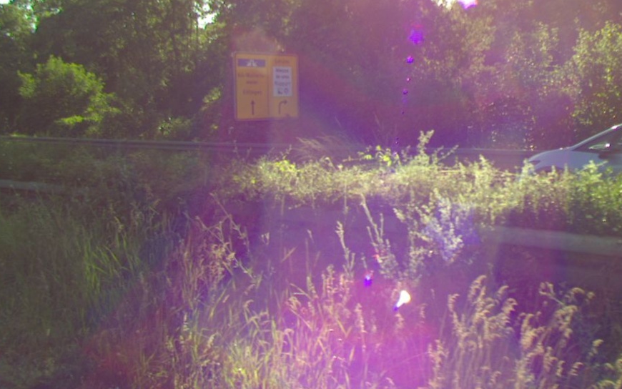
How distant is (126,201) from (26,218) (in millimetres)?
2018

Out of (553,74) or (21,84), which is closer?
(553,74)

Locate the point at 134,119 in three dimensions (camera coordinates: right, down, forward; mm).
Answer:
(-10369, -4381, 43532)

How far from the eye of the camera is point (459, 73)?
33.2m

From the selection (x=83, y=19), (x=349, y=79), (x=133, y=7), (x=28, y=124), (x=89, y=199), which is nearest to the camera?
(x=89, y=199)

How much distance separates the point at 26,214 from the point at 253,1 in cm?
4143

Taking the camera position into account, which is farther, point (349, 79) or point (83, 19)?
point (83, 19)

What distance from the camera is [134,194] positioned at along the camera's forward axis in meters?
6.76

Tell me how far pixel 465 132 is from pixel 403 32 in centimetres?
1320

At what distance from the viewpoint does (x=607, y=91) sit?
1859cm

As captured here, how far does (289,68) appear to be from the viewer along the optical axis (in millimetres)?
25385

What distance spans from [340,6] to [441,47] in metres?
8.29

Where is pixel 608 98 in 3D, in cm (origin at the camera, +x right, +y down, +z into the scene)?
(781, -242, 1788)

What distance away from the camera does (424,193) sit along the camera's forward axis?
4.72 metres

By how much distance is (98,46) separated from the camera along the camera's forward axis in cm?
7100

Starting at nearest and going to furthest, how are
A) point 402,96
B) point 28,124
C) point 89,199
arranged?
point 89,199, point 402,96, point 28,124

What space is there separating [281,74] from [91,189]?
59.2 feet

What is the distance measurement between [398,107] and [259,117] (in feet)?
16.9

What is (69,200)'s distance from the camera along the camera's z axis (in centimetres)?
758

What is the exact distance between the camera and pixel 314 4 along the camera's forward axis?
30901mm

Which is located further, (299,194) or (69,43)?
(69,43)

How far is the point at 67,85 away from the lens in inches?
1904

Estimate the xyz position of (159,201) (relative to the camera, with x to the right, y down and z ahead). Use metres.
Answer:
(-1.32, 0.05, 6.54)
